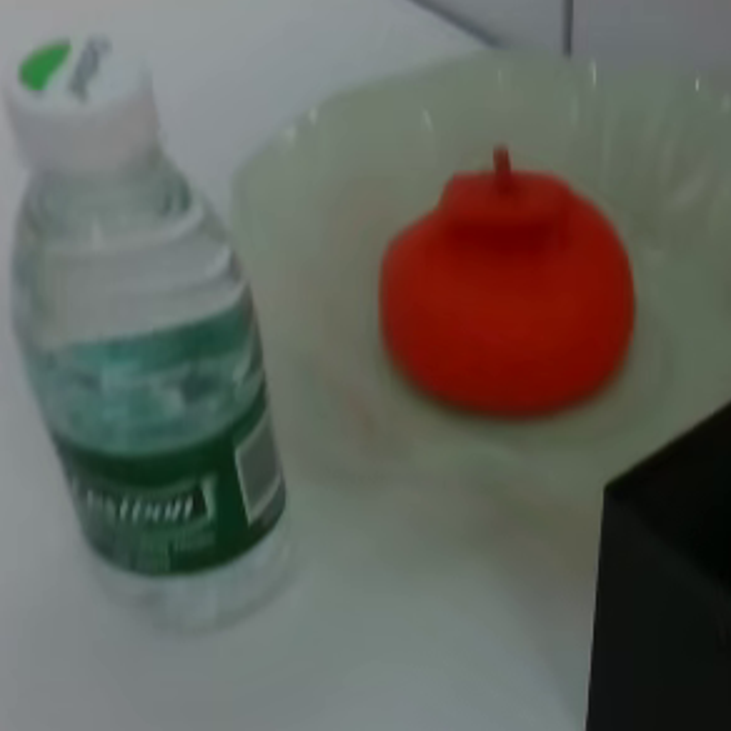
Could you tell me the width of the bottle? It's about 59mm across.
What is the depth value of the bottle? I'd say 381mm.
